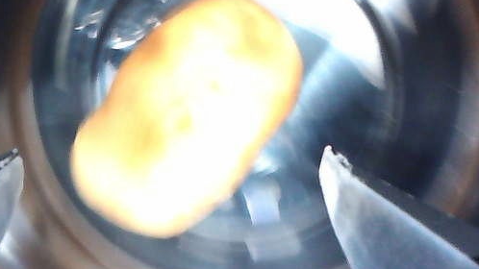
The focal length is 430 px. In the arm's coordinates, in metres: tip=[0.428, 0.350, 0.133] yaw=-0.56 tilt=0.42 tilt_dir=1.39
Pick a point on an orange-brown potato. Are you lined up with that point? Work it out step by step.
Orange-brown potato: at (188, 110)
Where the gripper would land: (186, 180)
Error right in the image ~ 0.000 m
Error up in the image ~ 0.020 m
Image right, in the arm's axes = (cos(yaw), sin(yaw)) = (cos(-0.56), sin(-0.56)) = (0.847, -0.531)
Image up, in the arm's axes = (-sin(yaw), cos(yaw)) = (0.531, 0.847)
Move = error right * image right + error up * image up = 0.000 * (0.847, -0.531) + 0.020 * (0.531, 0.847) = (0.011, 0.017) m
New position = tip + move = (0.428, 0.350) + (0.011, 0.017) = (0.439, 0.367) m
Distance to move = sqrt(0.011**2 + 0.017**2) = 0.02025 m
Lined up (within 0.02 m)? 0.02025 >= 0.02, so no
